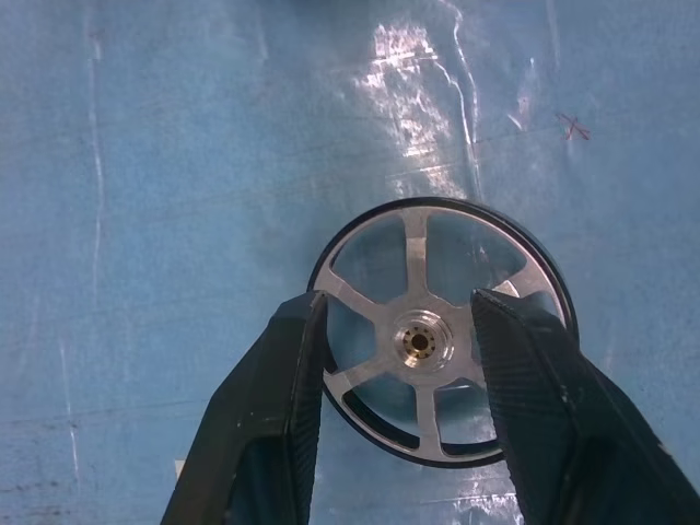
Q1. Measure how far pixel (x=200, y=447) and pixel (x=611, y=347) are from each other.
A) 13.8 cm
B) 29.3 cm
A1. A)

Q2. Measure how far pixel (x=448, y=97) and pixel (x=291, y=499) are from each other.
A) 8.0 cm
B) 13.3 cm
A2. B)

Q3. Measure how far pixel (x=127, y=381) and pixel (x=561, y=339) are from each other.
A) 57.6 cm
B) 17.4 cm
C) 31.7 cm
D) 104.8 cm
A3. B)

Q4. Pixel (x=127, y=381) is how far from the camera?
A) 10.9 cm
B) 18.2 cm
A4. B)

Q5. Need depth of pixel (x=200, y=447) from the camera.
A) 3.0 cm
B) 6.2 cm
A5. B)

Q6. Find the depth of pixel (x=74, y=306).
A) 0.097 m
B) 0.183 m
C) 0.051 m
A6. B)

